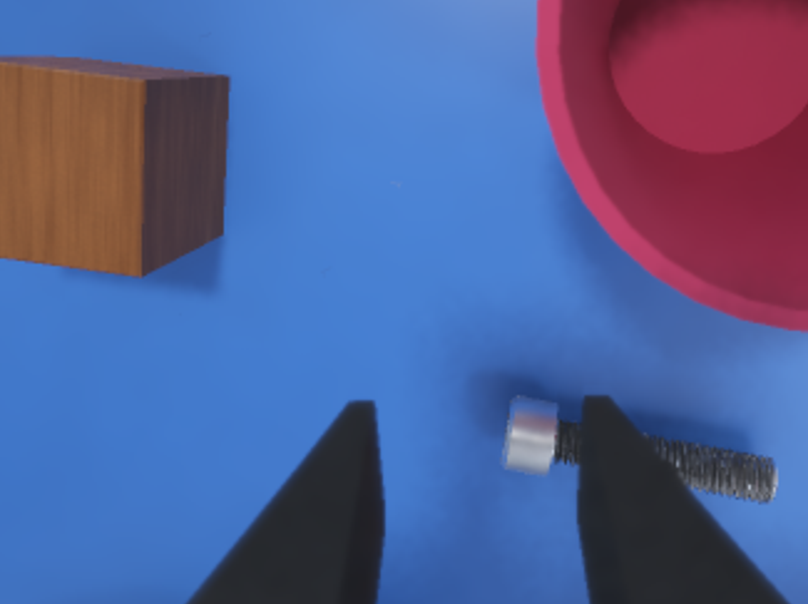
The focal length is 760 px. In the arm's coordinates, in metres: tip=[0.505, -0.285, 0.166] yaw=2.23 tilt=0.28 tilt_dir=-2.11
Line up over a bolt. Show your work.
Bolt: pixel (692, 463)
Going straight down, the gripper lands at: (525, 223)
Offset right in the image ≈ 0.042 m
Offset up in the image ≈ -0.059 m
Image right, in the arm's axes = (cos(yaw), sin(yaw)) = (cos(2.23), sin(2.23)) = (-0.612, 0.790)
Image up, in the arm's axes = (-sin(yaw), cos(yaw)) = (-0.790, -0.612)
Move = offset right · image right + offset up · image up = 0.042 · (-0.612, 0.790) + (-0.059) · (-0.790, -0.612) = (0.021, 0.069) m
Target = tip + move = (0.505, -0.285) + (0.021, 0.069) = (0.526, -0.216) m
Length of the move = √(0.021² + 0.069²) = 0.072 m
Lined up before moving (within 0.02 m)? 0.072 ≥ 0.02, so no
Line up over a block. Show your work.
Block: pixel (85, 160)
Going straight down, the gripper lands at: (525, 223)
Offset right in the image ≈ -0.090 m
Offset up in the image ≈ 0.021 m
Image right, in the arm's axes = (cos(yaw), sin(yaw)) = (cos(2.23), sin(2.23)) = (-0.612, 0.790)
Image up, in the arm's axes = (-sin(yaw), cos(yaw)) = (-0.790, -0.612)
Move = offset right · image right + offset up · image up = -0.090 · (-0.612, 0.790) + 0.021 · (-0.790, -0.612) = (0.038, -0.084) m
Target = tip + move = (0.505, -0.285) + (0.038, -0.084) = (0.543, -0.369) m
Length of the move = √(0.038² + (-0.084)²) = 0.092 m
Lined up before moving (within 0.02 m)? 0.092 ≥ 0.02, so no
